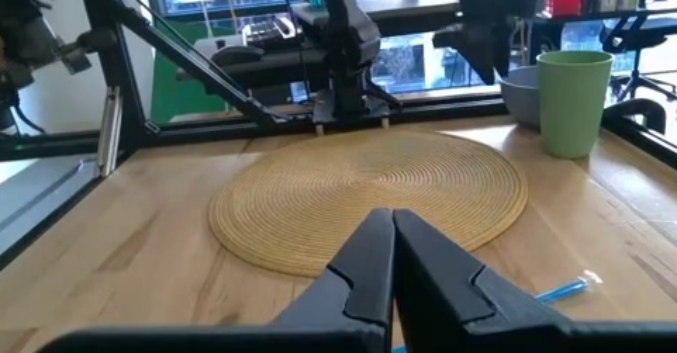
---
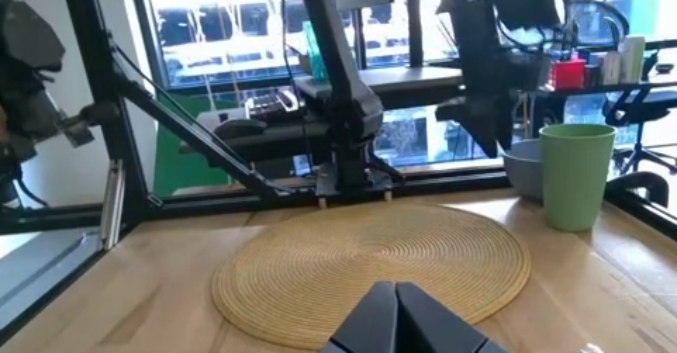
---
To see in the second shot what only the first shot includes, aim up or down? Down.
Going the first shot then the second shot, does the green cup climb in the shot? No.
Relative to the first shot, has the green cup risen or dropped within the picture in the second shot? Dropped.
